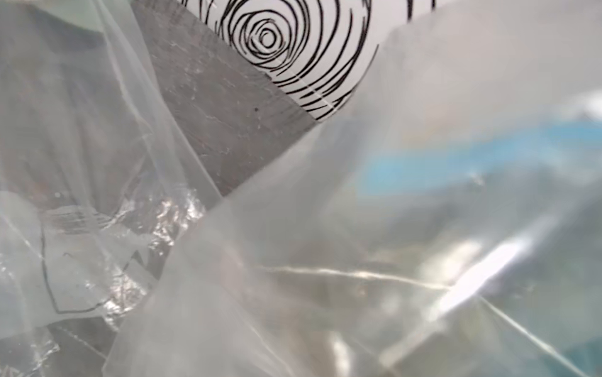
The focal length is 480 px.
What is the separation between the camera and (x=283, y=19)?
53.3cm

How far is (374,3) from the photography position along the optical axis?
0.523 metres

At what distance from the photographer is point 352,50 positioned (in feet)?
1.821

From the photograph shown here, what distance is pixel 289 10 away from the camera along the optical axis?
526mm

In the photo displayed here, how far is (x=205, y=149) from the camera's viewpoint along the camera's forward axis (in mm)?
399

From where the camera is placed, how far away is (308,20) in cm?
53.3

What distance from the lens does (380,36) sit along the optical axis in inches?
21.50
